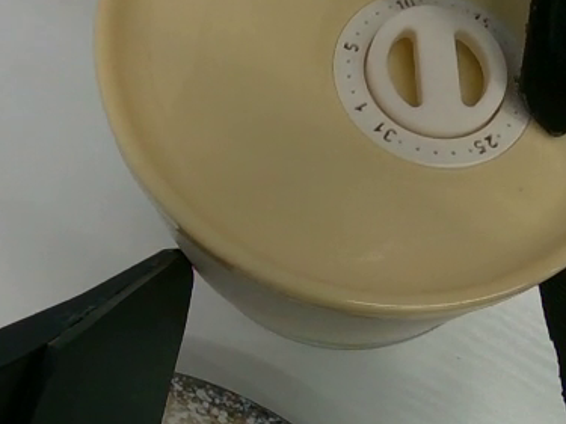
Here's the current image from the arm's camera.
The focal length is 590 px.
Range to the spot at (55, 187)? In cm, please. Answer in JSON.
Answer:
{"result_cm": 27}
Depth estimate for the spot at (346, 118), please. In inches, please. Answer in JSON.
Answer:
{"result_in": 4}
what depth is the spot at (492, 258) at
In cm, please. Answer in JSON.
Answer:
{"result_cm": 10}
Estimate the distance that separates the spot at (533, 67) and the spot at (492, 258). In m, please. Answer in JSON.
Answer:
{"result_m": 0.04}
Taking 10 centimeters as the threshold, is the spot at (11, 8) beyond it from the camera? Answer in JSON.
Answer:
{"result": true}
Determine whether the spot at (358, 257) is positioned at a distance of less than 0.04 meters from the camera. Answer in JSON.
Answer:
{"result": false}
